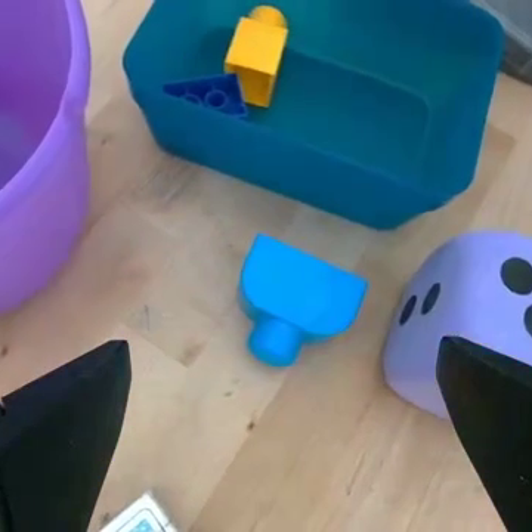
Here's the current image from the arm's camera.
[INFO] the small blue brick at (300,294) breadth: 56 mm
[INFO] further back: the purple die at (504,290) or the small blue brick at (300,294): The small blue brick
